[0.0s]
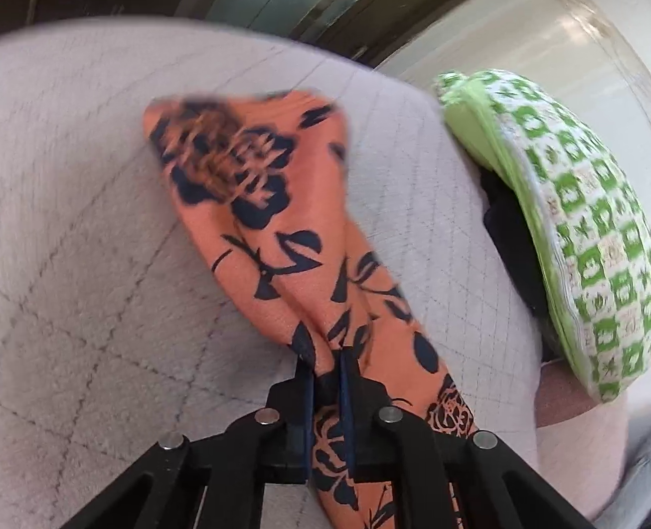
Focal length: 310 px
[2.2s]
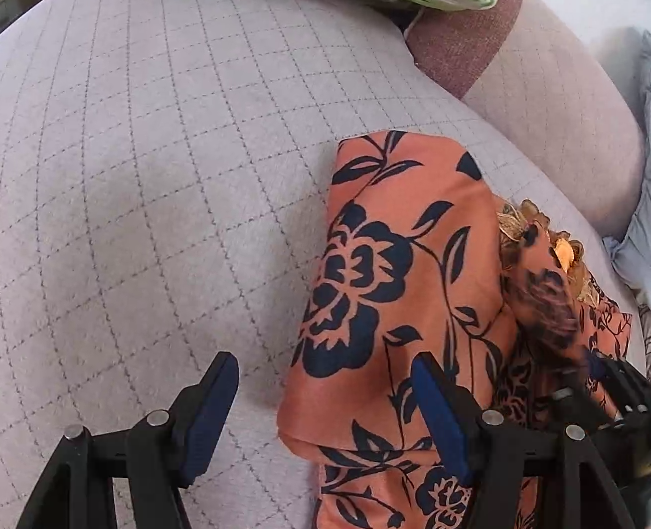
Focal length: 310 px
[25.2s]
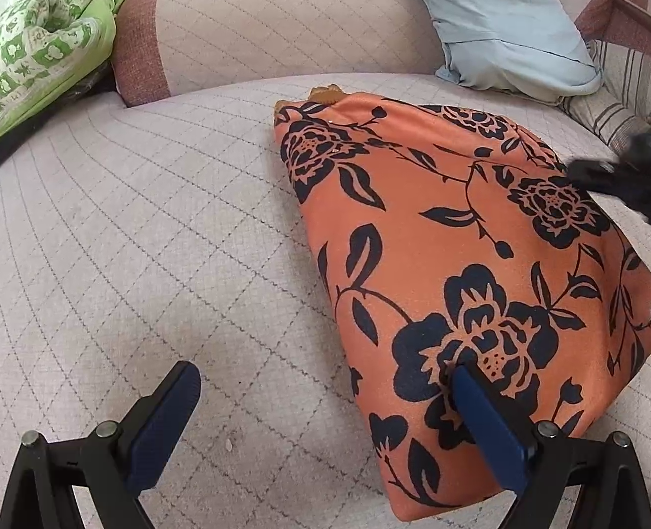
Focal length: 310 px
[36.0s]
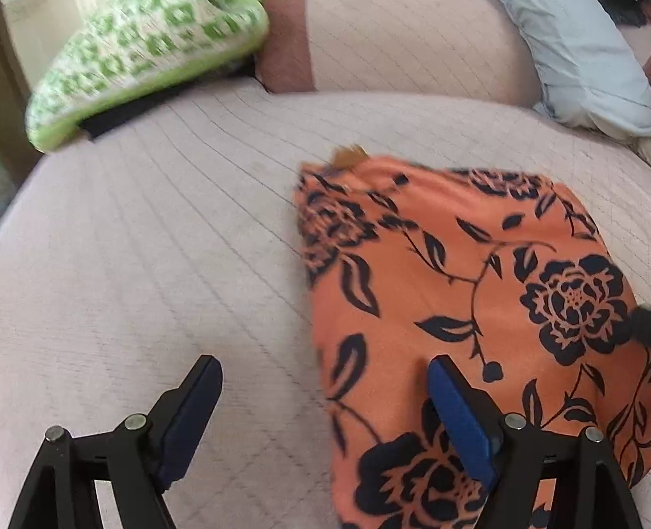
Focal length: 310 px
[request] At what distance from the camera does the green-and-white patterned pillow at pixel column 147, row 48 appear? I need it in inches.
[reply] 11.7 inches
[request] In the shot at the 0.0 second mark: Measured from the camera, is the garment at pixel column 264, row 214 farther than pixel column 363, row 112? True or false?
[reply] false
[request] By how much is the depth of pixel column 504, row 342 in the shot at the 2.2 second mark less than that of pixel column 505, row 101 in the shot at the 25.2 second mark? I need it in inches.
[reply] 8.1 inches
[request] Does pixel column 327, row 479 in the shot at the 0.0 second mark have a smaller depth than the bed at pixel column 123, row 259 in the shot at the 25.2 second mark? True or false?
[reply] true
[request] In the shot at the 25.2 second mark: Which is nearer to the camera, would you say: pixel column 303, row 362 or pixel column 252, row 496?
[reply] pixel column 252, row 496
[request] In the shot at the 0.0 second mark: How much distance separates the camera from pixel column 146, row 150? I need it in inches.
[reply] 4.4 inches
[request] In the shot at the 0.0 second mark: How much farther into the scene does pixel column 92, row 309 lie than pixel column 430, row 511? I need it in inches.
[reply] 1.5 inches
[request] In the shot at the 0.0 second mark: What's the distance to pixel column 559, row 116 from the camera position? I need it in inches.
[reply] 11.4 inches
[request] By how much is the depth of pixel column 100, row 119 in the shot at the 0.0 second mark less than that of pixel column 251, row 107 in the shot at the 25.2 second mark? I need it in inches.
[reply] 7.2 inches
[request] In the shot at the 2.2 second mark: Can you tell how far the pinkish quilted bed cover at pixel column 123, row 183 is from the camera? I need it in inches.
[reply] 5.5 inches
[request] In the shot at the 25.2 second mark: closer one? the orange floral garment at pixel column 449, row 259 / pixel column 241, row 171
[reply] the orange floral garment at pixel column 449, row 259
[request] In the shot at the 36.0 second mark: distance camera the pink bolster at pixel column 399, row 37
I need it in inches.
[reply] 15.8 inches
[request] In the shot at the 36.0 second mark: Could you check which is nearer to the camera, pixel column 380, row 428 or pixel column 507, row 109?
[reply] pixel column 380, row 428
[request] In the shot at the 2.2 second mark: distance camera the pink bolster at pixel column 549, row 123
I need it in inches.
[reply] 13.3 inches
